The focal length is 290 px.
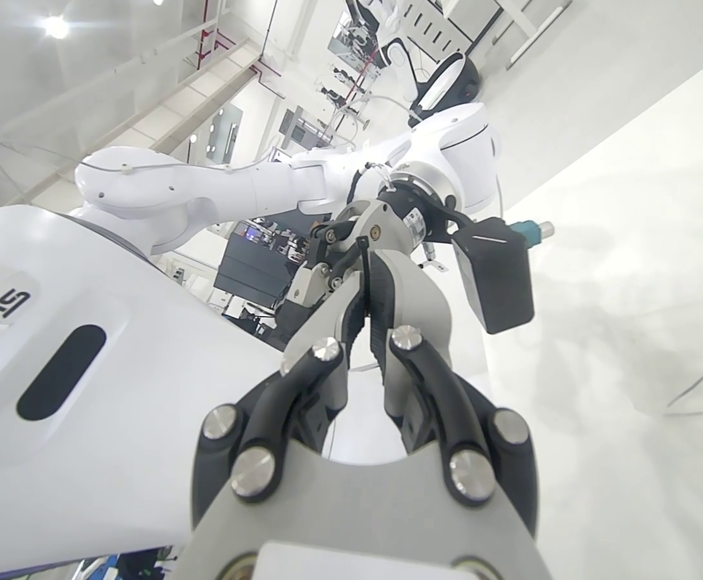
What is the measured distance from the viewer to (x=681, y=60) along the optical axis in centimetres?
101.3

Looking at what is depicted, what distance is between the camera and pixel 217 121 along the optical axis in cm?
565.0

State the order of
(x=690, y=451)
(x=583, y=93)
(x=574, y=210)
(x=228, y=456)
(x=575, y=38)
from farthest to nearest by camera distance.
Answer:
(x=575, y=38)
(x=583, y=93)
(x=574, y=210)
(x=690, y=451)
(x=228, y=456)

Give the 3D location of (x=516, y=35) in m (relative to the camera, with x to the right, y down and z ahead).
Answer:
(1.378, -2.127, 2.172)

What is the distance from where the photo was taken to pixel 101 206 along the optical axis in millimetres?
358

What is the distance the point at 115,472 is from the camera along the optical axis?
9.94 inches

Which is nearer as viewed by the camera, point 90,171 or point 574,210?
point 90,171

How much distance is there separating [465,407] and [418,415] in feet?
0.052

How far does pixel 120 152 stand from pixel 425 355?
1.540 ft

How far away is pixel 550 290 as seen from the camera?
421mm

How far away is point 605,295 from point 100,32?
5886 mm

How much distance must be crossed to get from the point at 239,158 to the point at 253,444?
680.6cm

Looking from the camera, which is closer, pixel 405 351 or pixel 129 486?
pixel 405 351

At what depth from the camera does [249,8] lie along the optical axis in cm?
517.3

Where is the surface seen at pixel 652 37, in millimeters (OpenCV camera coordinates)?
(1375, -1149, 1149)

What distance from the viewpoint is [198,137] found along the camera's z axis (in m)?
5.626

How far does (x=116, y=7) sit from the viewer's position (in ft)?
11.919

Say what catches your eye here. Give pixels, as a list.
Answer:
- black zip tie (368, 279)
